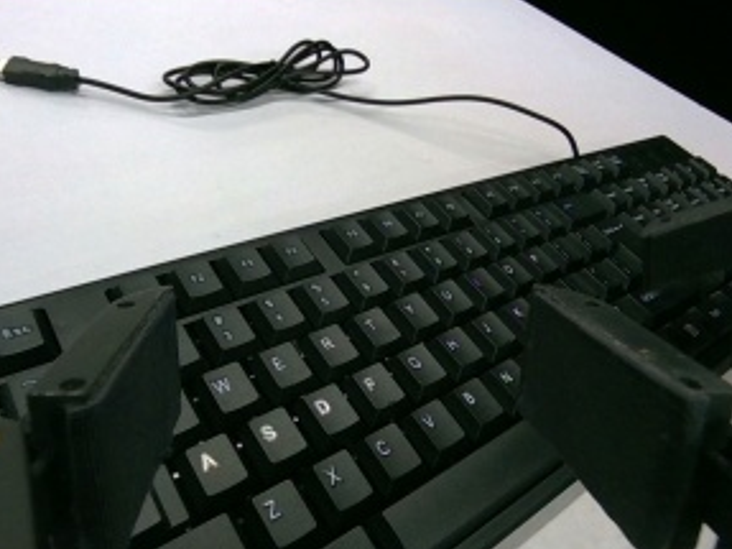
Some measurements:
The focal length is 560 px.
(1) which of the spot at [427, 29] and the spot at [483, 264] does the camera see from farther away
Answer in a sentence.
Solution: Given the spot at [427, 29] and the spot at [483, 264], the farther one from the lens is the spot at [427, 29].
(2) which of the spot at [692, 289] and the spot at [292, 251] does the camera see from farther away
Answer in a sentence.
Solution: Given the spot at [692, 289] and the spot at [292, 251], the farther one from the lens is the spot at [692, 289].
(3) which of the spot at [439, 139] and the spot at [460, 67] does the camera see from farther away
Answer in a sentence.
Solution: Given the spot at [439, 139] and the spot at [460, 67], the farther one from the lens is the spot at [460, 67].
